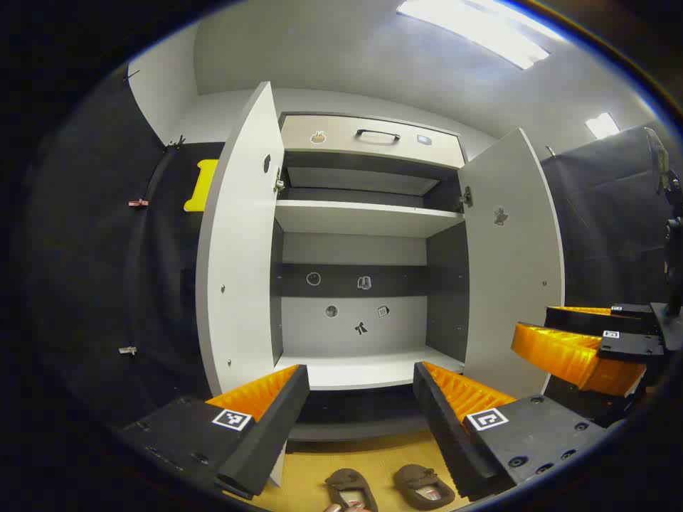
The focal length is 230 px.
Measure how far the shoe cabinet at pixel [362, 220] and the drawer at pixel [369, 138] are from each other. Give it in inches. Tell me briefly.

10 inches or so.

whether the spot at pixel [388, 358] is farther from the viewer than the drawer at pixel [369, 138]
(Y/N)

Y

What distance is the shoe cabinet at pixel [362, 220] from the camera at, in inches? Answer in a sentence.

It's about 23 inches away.

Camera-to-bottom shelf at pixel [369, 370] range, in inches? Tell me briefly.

21 inches.

